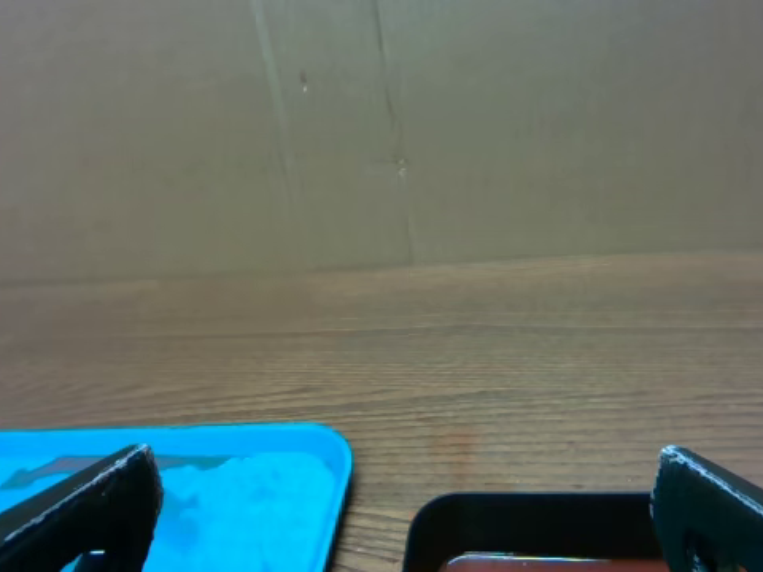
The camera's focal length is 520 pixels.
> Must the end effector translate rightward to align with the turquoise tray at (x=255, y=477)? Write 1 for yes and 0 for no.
0
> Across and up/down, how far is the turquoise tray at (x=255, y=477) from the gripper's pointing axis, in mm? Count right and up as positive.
-105, -199
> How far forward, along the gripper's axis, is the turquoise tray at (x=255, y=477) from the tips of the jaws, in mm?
195
